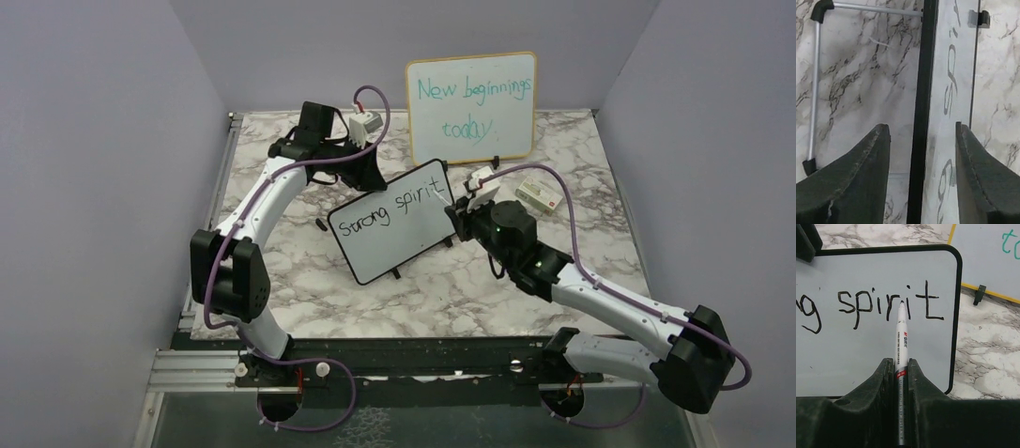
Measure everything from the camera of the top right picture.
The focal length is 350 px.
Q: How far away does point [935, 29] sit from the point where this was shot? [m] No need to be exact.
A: 0.14 m
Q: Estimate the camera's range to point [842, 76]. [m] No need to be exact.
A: 0.32 m
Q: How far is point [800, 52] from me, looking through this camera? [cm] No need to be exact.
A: 31 cm
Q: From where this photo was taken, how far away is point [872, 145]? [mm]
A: 115 mm
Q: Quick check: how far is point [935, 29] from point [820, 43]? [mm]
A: 196 mm
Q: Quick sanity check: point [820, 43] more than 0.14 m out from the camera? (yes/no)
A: Yes
